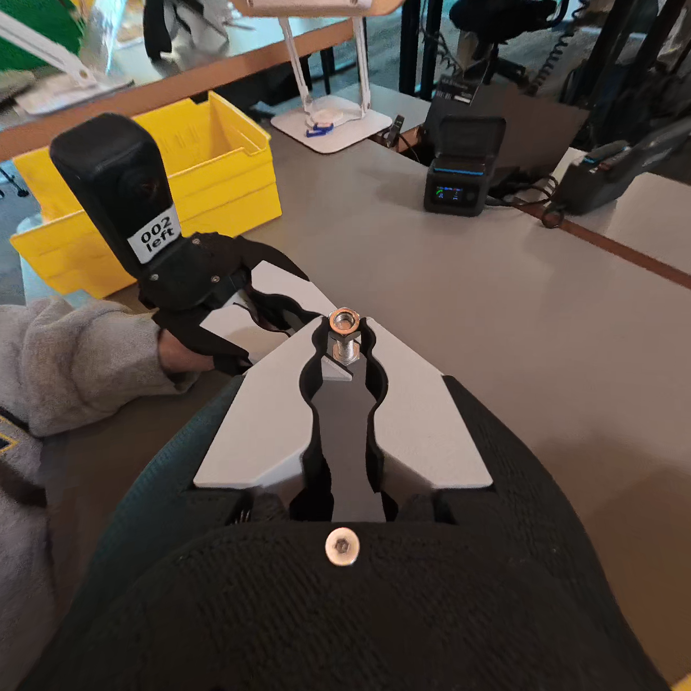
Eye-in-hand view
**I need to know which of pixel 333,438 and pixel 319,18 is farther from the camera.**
pixel 319,18

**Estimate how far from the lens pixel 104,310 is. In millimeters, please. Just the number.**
246

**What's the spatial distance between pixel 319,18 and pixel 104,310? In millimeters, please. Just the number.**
776

